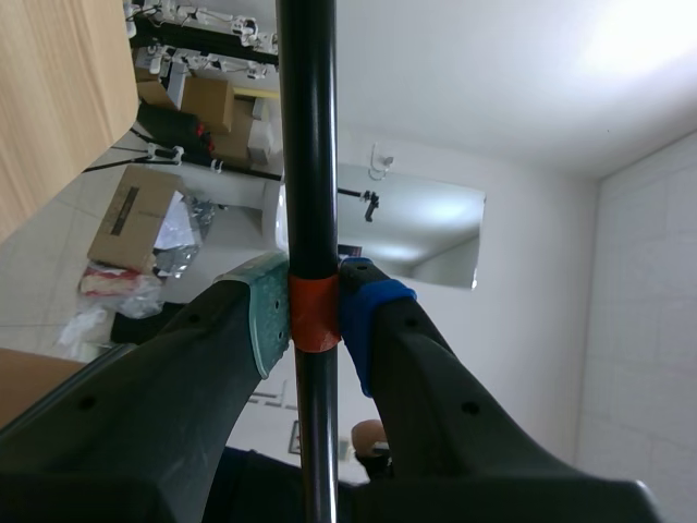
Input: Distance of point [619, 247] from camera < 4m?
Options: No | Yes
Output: Yes
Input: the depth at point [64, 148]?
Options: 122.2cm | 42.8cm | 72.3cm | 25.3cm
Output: 42.8cm
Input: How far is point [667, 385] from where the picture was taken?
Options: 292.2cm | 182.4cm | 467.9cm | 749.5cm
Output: 182.4cm
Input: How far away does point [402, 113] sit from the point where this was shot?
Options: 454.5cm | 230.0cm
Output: 230.0cm
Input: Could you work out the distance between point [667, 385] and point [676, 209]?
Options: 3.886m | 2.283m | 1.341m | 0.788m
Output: 0.788m
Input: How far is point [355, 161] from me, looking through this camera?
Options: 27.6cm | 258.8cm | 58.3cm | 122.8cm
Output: 258.8cm
